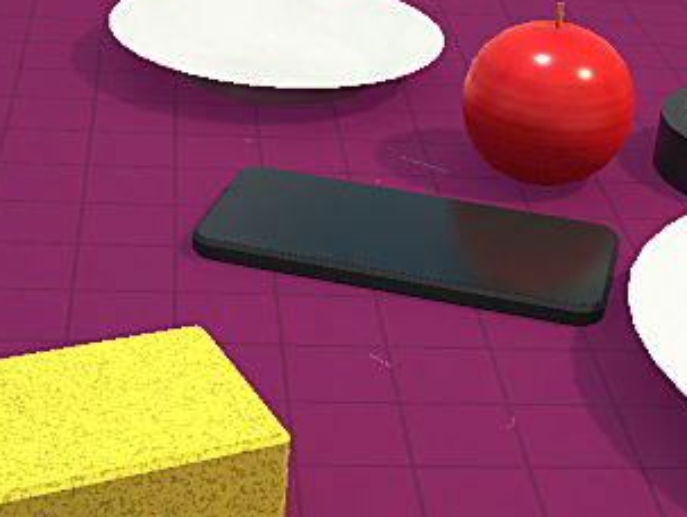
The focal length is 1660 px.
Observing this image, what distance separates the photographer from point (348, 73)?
0.771m

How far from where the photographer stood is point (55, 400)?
0.445 metres

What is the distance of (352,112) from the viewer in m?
0.740

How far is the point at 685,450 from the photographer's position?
1.680 ft

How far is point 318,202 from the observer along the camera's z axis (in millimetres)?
633

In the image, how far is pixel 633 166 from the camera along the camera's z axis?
2.325ft

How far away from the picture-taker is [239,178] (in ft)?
2.125

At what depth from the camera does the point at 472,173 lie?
689mm

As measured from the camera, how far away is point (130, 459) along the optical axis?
42.3 cm
